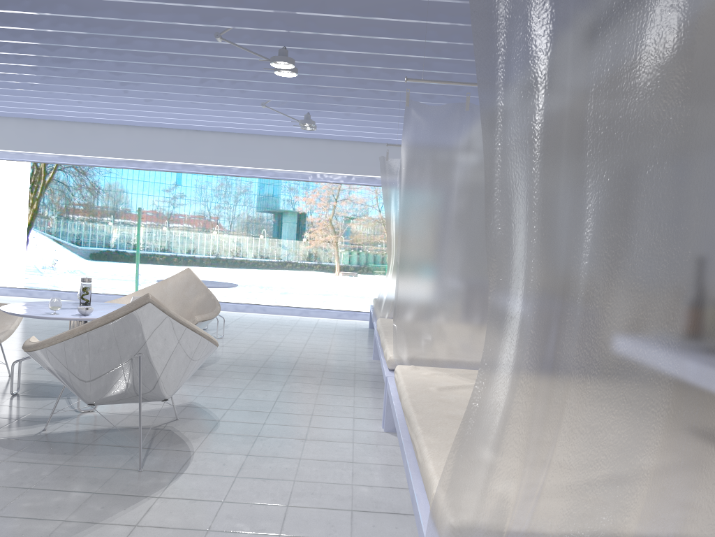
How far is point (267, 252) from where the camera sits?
10271 millimetres

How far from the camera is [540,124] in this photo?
1.23m

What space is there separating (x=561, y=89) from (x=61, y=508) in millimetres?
2172

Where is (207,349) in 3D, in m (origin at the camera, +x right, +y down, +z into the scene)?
(-0.73, 0.39, 3.01)

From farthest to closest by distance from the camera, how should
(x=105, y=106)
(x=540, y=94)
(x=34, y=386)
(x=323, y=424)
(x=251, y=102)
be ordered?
(x=105, y=106)
(x=251, y=102)
(x=34, y=386)
(x=323, y=424)
(x=540, y=94)

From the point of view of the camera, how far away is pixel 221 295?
33.8 ft

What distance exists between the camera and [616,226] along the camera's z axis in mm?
1283

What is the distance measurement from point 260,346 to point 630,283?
16.3 ft

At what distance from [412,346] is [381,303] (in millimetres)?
2284

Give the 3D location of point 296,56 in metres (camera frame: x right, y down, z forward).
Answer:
(-0.49, -1.68, 4.92)

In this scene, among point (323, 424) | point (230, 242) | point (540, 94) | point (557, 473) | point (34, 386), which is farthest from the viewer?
point (230, 242)

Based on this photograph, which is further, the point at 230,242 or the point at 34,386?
the point at 230,242

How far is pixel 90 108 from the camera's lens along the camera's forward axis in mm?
7707

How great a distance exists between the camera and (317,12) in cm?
387

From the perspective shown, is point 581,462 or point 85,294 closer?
point 581,462

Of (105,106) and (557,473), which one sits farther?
(105,106)

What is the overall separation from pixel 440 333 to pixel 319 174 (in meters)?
5.45

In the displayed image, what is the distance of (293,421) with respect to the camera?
3.55 m

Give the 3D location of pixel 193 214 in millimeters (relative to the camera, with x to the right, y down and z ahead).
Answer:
(-2721, -896, 10248)

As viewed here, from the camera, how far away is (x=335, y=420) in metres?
3.62

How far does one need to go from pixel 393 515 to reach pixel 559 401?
4.28ft

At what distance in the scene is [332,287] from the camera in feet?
33.8

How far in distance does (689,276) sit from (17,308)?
3.51m
